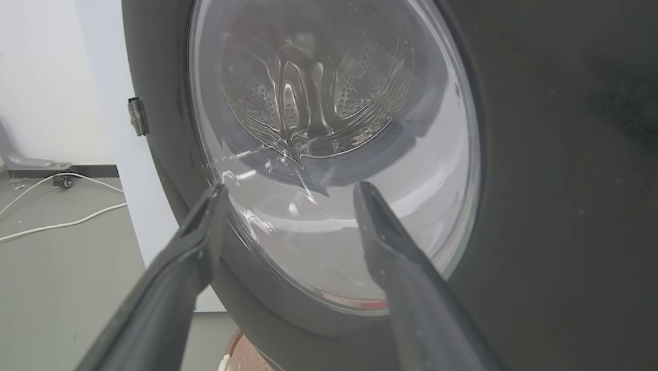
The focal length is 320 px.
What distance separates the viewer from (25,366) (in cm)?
52.4

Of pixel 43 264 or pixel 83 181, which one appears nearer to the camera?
pixel 43 264

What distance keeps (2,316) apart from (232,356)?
0.580 meters

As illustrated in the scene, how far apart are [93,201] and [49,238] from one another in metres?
0.181

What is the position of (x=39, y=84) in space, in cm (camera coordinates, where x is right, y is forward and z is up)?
(-88.4, 86.2, 30.8)

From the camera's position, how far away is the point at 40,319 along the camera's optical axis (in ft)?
1.984

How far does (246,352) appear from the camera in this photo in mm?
478

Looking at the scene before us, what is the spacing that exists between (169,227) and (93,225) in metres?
0.555

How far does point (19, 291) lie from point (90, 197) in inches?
15.14

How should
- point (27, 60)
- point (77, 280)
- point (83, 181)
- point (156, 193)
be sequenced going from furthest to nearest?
point (83, 181) → point (27, 60) → point (77, 280) → point (156, 193)

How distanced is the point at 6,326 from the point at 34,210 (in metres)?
0.456

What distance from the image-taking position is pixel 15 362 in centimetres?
52.8

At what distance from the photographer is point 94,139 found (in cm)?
98.8

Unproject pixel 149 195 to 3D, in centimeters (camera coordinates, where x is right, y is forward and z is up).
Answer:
(-27.6, 46.7, -1.5)

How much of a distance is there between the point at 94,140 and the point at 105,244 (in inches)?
16.08

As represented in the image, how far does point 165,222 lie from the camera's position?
0.499 meters

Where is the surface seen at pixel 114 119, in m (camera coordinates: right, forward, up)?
(-0.288, 0.399, 0.088)

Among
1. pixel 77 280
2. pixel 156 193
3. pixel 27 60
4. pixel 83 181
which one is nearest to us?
pixel 156 193

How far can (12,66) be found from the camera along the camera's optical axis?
0.819 meters

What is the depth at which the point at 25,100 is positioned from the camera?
2.888ft

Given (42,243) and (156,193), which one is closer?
(156,193)

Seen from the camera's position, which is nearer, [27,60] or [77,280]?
[77,280]

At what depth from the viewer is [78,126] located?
0.955 meters
